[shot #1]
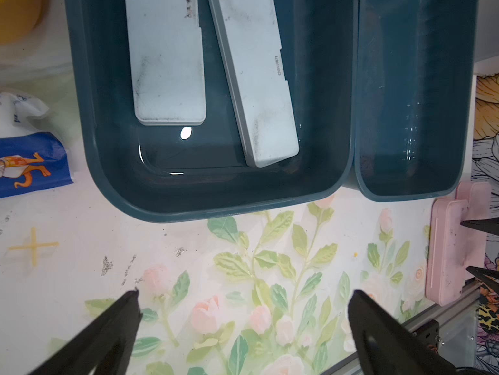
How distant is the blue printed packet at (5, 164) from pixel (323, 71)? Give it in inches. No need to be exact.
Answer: 12
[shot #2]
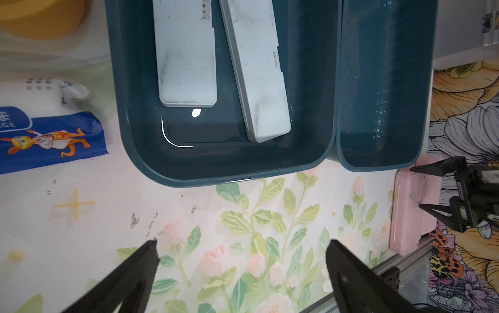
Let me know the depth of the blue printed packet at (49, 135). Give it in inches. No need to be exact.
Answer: 6
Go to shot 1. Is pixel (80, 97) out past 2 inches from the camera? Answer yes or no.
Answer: Yes
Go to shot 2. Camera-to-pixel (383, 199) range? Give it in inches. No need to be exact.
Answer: 17
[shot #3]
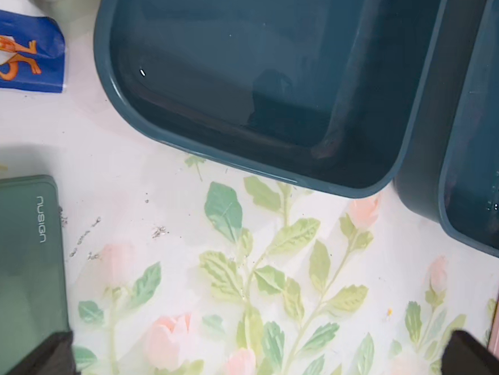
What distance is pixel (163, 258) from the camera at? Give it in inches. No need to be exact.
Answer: 12
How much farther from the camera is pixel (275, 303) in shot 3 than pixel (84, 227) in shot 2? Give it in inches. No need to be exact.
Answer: 7
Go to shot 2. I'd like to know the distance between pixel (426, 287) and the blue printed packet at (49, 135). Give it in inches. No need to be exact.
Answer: 39
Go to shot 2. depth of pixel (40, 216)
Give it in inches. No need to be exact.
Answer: 7
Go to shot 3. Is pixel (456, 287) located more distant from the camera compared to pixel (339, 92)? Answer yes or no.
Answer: Yes
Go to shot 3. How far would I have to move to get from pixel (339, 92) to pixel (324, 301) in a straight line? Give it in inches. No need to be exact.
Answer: 8
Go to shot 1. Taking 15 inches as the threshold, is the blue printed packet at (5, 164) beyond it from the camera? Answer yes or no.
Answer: No
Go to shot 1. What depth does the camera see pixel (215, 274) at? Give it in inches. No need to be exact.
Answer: 10
